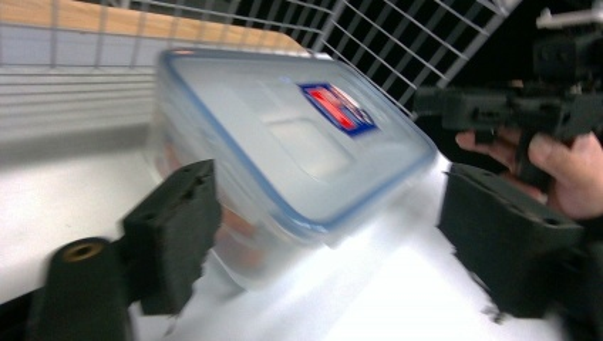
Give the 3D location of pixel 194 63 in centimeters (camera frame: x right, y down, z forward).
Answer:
(-5.6, -5.6, 16.0)

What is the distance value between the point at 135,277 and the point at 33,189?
0.405 feet

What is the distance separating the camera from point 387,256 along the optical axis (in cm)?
26.0

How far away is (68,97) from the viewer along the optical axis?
193 mm

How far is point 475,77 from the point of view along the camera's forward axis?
1.810ft

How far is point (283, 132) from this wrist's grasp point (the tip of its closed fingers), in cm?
5.4

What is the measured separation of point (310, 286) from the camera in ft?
0.663

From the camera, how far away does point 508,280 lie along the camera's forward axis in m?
0.077

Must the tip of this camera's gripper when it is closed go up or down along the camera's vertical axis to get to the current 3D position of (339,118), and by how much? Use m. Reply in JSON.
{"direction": "up", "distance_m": 0.041}

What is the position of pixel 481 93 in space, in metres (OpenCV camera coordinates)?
(0.142, -0.061, 0.242)

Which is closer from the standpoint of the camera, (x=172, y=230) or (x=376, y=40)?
(x=172, y=230)

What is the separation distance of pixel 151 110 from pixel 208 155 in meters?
0.112

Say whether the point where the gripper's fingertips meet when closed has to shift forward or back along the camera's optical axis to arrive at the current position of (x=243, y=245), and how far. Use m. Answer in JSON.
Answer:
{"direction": "forward", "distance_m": 0.035}

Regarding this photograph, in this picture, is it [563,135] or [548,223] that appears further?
[563,135]

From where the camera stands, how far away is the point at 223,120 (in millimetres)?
141

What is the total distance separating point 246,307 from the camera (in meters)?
0.172

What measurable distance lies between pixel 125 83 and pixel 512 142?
0.324m

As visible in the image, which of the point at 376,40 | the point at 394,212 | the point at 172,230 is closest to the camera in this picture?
the point at 172,230

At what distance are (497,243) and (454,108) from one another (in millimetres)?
166

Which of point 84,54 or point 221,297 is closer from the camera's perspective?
point 221,297

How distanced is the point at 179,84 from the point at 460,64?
28.2 centimetres

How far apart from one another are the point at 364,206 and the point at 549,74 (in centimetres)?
23.7

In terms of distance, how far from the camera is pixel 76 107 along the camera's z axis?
0.191 m

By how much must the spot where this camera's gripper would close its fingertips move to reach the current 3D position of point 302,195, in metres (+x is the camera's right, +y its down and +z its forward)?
(-0.009, 0.003, 0.018)

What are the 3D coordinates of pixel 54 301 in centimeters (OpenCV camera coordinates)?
(-4.0, 2.1, 5.0)

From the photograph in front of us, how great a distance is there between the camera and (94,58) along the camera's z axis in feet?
0.756

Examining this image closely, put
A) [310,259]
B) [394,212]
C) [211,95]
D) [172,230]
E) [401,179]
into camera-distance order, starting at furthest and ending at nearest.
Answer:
1. [394,212]
2. [310,259]
3. [401,179]
4. [211,95]
5. [172,230]
